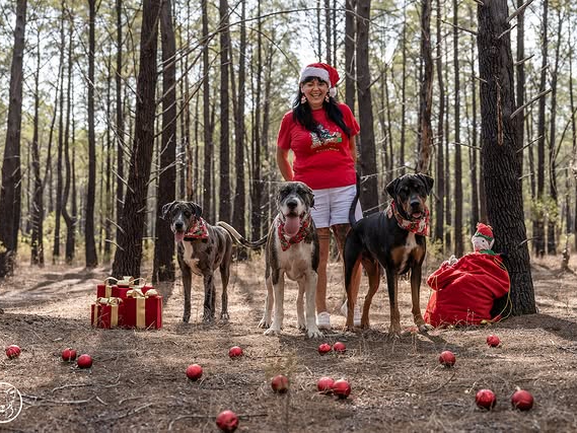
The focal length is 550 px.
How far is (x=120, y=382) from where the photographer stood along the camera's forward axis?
3315mm

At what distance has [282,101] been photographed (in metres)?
25.6

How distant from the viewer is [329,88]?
5849 millimetres

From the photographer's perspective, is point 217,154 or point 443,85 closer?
point 443,85

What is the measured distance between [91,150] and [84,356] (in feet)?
51.9

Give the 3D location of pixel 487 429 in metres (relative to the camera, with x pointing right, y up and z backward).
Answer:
(0.90, -0.96, -2.49)

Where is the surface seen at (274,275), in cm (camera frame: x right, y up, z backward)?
(-14, -56, -530)

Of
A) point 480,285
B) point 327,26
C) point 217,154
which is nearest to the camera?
point 480,285

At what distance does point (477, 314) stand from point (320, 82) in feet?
9.24

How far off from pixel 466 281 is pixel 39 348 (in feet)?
12.7

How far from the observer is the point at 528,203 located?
85.9ft

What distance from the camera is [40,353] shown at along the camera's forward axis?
4131 mm

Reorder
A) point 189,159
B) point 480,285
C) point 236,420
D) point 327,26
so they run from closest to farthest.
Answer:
point 236,420, point 480,285, point 189,159, point 327,26

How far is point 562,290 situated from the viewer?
9.25 meters

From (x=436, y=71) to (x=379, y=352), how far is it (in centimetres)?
2176

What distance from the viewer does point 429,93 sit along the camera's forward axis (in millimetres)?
9440

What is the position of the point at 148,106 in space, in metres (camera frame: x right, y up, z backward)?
(-1.86, 1.45, -7.37)

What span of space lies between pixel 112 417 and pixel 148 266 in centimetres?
1642

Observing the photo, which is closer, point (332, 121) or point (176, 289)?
point (332, 121)

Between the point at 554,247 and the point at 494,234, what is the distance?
1892cm

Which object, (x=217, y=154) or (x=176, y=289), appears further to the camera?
(x=217, y=154)

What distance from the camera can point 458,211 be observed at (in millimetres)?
20901

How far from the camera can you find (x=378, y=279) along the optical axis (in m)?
5.79
